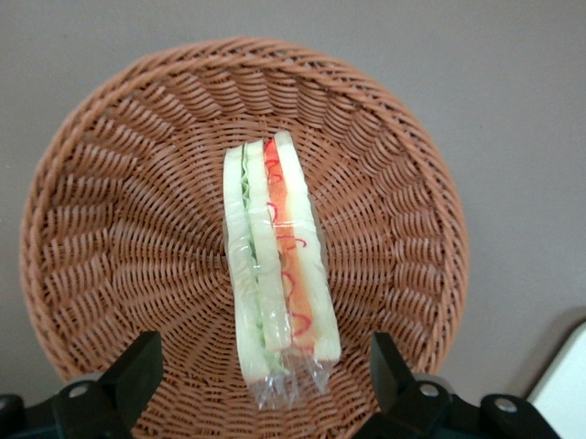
Before grasping the basket @ x=119, y=201, should you move the gripper right? Format: JSON
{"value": false}

For the sandwich @ x=275, y=265, give the up-or-down offset from the gripper's boresight in the wrist image. [inches] Format: JSON Count down as positive.
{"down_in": -1.2}

How far ahead along the tool axis is the basket @ x=119, y=201 from the TCP (inches)? Format: JSON
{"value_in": 4.6}

How far must the end effector move forward until its tips are level with the sandwich @ x=275, y=265 (inches)? Format: JSON
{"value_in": 0.6}

How far left or right should I steer the arm to line up with the sandwich @ x=275, y=265 (inches)? Format: JSON Count left as positive.
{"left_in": -0.1}

To have my jaws aim straight at the basket @ x=119, y=201, which way in my camera view: up or down? Format: JSON
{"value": "up"}

